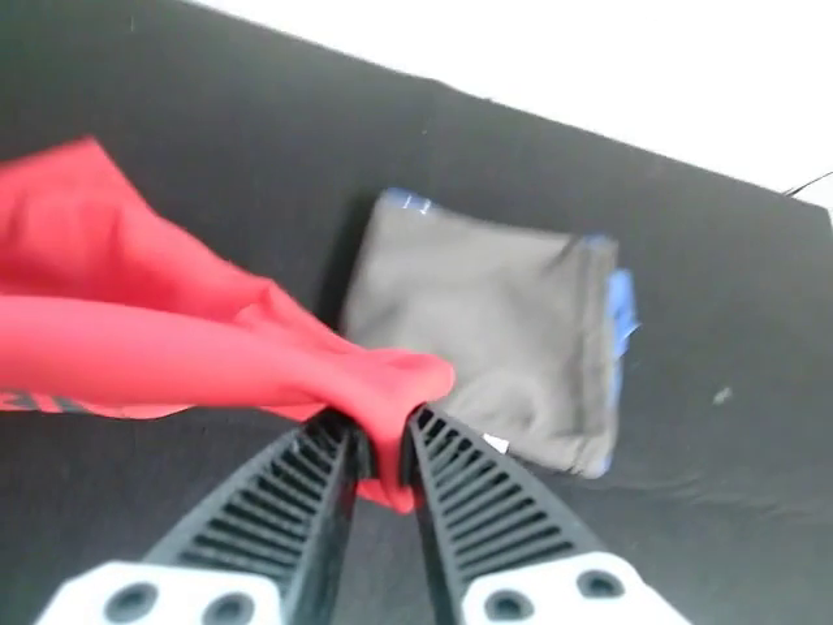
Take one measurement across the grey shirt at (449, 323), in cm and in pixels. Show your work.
True size ~ 18.3 cm
Opposite edges: (345, 300), (621, 362)
Size in the image = sqrt((621 - 345)**2 + (362 - 300)**2) = 283 px
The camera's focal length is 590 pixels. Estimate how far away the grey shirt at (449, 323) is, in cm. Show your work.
Distance = focal length * true size / size in the image = 590 * 18.3 / 283 = 38.2 cm
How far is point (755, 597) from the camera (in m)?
0.387
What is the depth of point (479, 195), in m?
0.449
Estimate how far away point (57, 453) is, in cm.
30.9
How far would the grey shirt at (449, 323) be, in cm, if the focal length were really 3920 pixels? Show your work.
Distance = focal length * true size / size in the image = 3920 * 18.3 / 283 = 253.5 cm
